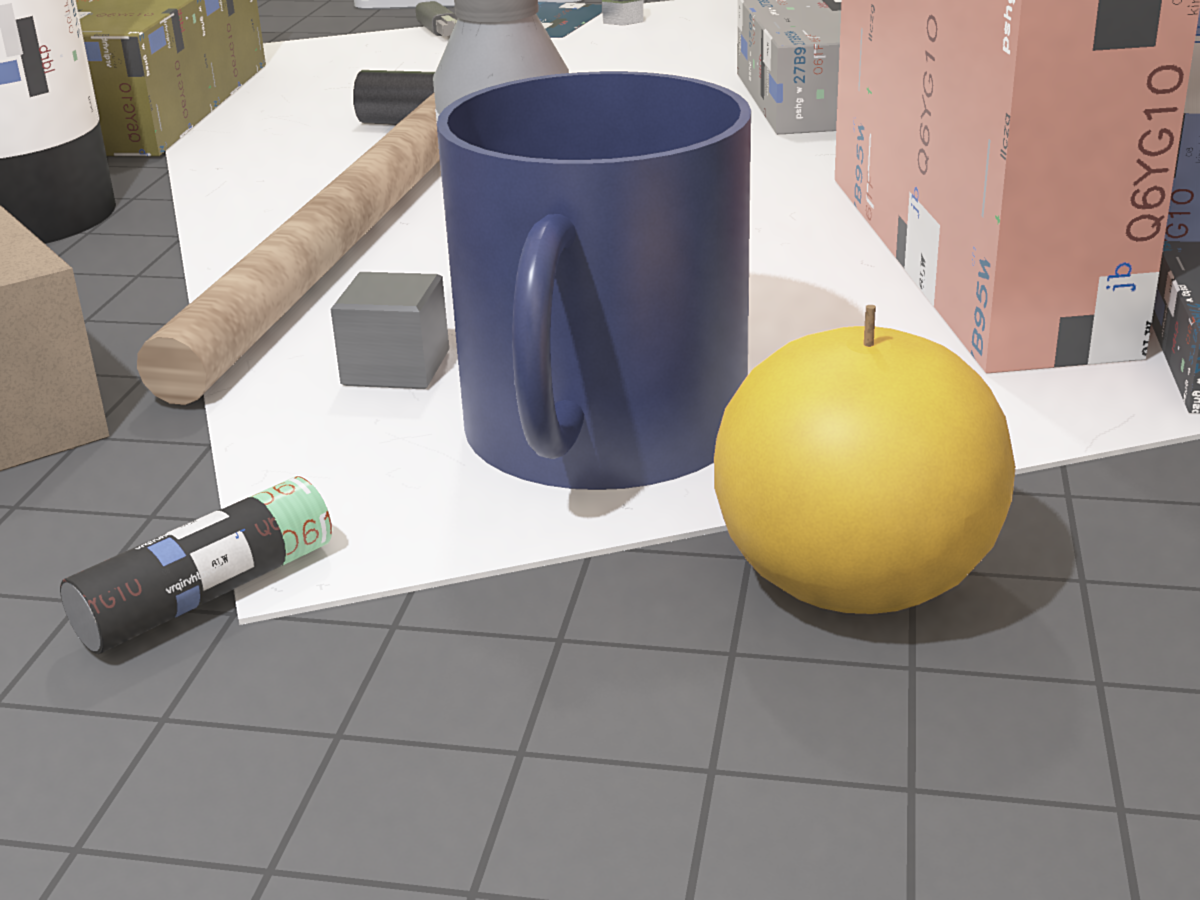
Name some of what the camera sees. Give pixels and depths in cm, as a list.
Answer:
- plug [436,18]: 93.2 cm
- hammer [299,242]: 57.0 cm

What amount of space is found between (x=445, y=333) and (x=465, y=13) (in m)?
0.114

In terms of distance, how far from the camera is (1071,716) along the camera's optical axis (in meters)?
0.353

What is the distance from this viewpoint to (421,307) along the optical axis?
49.7cm

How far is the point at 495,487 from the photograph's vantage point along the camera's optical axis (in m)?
0.451

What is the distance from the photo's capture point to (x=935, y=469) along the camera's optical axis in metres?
0.352

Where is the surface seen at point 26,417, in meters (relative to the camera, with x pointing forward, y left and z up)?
(0.472, 0.179, 0.010)

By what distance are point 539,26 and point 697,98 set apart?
0.103 m

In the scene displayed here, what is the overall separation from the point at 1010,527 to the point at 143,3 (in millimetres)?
553

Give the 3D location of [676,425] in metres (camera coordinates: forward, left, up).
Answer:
(0.443, -0.022, 0.007)

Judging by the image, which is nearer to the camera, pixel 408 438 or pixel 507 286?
pixel 507 286

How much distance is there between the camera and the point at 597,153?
0.488 meters

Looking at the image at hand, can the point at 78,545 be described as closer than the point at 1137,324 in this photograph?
Yes

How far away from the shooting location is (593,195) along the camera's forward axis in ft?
1.323

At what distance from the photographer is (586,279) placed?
16.34 inches

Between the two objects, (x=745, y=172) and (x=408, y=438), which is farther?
(x=408, y=438)

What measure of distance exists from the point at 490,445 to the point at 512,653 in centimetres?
9.4

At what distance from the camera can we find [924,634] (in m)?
0.383
